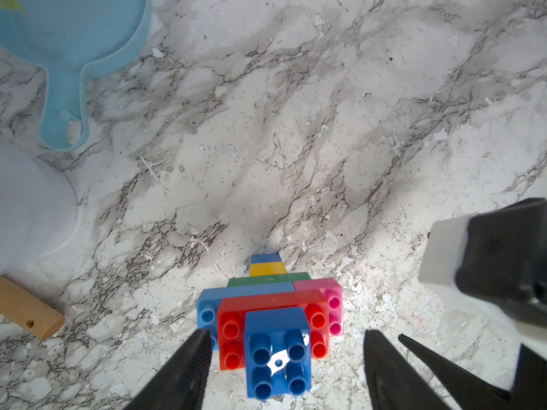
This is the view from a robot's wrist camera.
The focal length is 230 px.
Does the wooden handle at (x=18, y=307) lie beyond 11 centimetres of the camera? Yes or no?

yes

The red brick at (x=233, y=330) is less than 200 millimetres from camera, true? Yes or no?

yes

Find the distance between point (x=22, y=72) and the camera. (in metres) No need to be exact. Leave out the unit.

0.25

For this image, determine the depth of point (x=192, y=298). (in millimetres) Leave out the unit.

262

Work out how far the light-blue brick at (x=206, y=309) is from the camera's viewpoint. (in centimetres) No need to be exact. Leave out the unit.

13

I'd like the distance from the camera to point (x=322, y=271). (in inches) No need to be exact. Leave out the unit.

11

